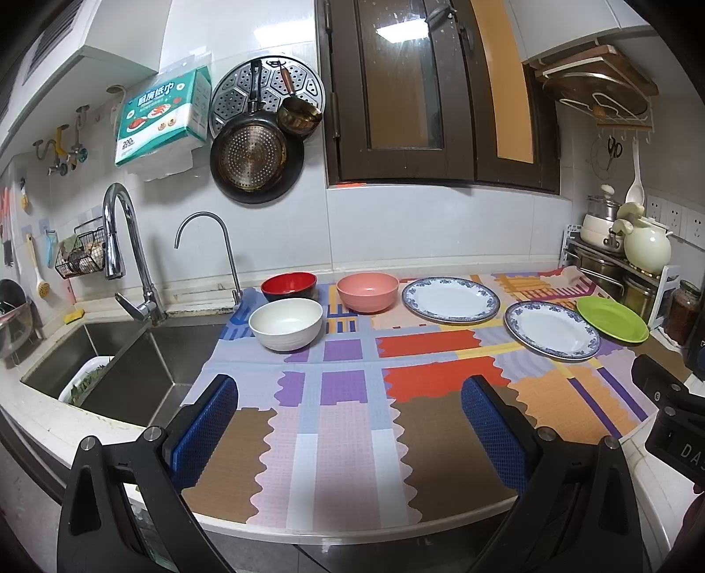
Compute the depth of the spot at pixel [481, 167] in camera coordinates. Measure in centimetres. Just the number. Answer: 61.6
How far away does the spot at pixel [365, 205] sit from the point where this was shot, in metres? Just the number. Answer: 0.598
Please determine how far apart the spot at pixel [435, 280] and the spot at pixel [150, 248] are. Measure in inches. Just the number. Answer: 30.3
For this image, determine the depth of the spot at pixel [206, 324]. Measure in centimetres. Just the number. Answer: 56.9
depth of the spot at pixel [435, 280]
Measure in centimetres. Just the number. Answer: 63.5
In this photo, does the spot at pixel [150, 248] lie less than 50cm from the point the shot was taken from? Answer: No.
